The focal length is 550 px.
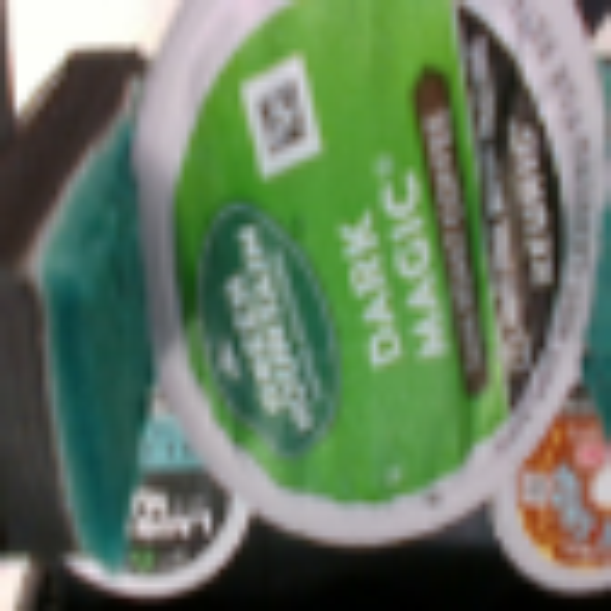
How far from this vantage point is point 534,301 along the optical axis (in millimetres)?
93

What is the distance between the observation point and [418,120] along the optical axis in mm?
78

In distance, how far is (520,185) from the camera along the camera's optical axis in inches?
3.32

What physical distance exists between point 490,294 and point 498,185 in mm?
19

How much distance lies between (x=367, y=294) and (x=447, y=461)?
1.54 inches

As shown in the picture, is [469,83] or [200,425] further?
[200,425]

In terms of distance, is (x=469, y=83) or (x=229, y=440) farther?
(x=229, y=440)

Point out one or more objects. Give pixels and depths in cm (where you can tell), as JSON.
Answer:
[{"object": "dark-topped pod", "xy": [185, 512]}, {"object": "orange-red pod", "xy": [570, 476]}, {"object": "kcup", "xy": [309, 309], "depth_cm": 9.3}, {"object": "teal pod", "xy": [105, 323]}]

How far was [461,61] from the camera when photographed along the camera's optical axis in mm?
74

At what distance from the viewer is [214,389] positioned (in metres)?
0.104

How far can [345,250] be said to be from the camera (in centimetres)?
8.7

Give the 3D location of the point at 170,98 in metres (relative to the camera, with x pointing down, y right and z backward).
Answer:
(-0.032, -0.021, -0.080)

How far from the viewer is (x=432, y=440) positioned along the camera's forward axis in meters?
0.101

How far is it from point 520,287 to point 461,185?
2.2 cm

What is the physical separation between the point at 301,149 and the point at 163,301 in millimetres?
37

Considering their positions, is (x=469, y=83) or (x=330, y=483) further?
(x=330, y=483)

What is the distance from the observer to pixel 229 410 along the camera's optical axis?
0.105 m

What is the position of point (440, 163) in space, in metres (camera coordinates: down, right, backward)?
(-0.022, 0.020, -0.081)
